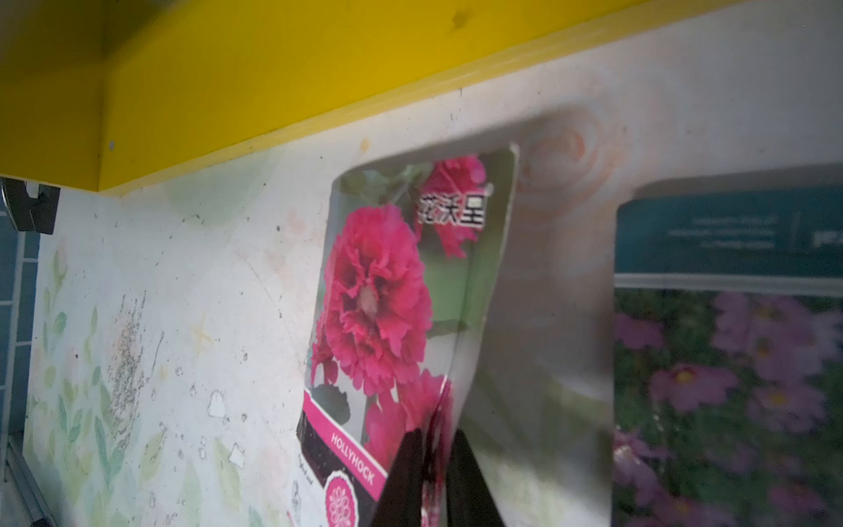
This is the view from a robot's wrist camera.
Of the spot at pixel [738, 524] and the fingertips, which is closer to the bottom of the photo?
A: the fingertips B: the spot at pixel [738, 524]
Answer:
B
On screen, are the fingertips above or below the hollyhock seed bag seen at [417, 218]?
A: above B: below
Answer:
B
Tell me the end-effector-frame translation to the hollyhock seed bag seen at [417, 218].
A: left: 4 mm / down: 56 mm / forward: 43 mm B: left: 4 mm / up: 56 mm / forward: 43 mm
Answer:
B
